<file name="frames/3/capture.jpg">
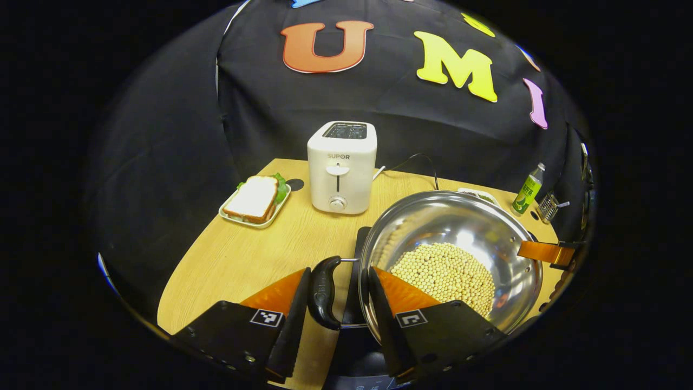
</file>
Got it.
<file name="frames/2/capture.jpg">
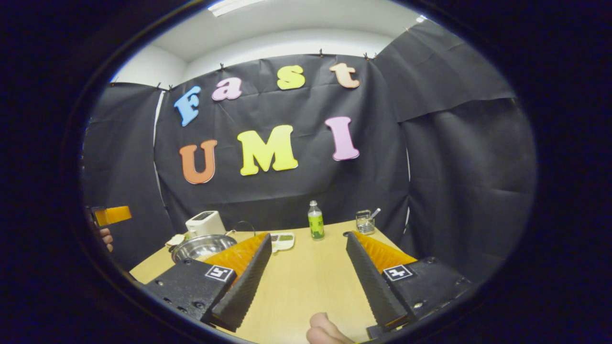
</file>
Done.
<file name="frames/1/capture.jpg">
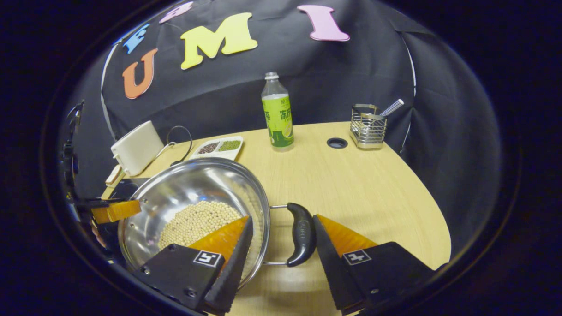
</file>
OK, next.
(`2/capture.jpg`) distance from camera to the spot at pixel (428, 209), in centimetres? 71.6cm
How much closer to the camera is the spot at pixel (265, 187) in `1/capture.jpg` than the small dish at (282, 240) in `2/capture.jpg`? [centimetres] 39.4cm
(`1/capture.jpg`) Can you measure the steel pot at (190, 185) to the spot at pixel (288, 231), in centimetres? 19.4cm
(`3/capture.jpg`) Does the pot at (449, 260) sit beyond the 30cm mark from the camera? no
